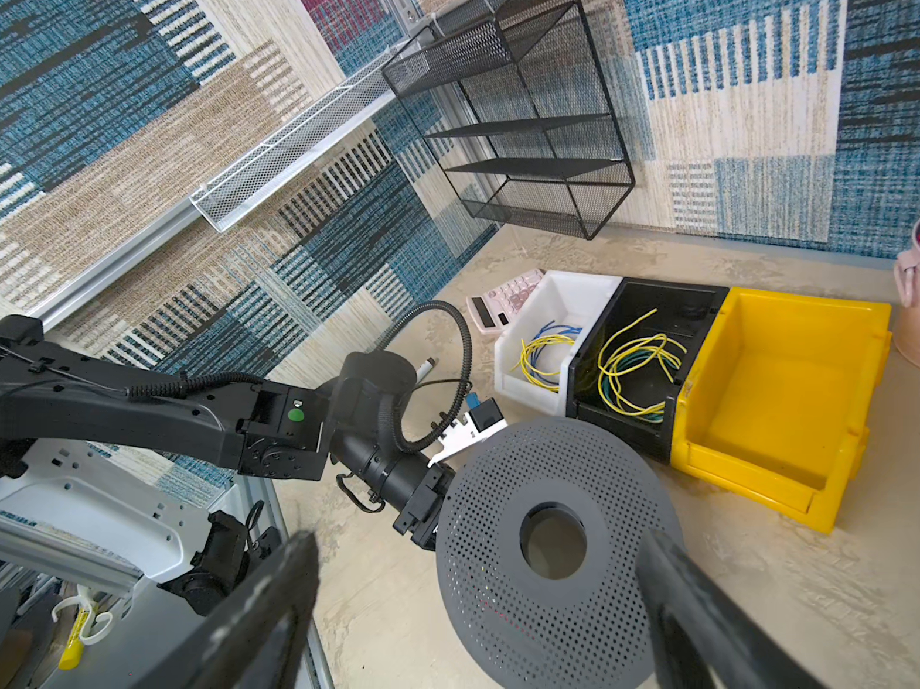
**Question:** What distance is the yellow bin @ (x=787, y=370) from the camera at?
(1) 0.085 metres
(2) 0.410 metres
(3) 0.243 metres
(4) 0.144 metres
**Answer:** 2

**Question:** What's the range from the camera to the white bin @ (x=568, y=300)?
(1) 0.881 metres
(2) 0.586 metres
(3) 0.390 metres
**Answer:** 2

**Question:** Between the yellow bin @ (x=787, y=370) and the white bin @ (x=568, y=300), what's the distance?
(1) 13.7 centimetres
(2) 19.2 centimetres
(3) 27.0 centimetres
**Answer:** 3

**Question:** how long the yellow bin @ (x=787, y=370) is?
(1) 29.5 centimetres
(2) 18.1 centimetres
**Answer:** 2

